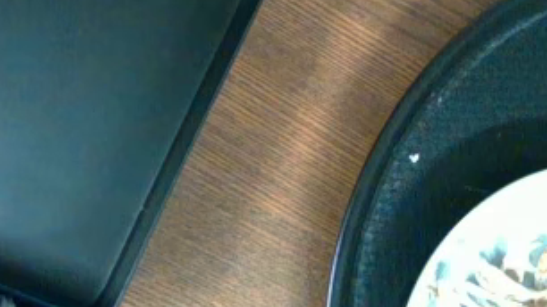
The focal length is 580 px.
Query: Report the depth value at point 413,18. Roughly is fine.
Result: It's 27 cm away.
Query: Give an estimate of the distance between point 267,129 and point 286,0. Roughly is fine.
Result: Somewhere around 6 cm.
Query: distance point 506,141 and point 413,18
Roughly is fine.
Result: About 7 cm apart.
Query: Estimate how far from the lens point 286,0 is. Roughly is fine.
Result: Around 26 cm.
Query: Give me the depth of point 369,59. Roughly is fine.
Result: The camera is 27 cm from point 369,59.
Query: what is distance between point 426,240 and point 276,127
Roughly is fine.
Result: Roughly 9 cm in a straight line.
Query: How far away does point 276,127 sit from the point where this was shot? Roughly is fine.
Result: I'd estimate 26 cm.
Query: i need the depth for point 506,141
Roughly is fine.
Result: Roughly 27 cm.
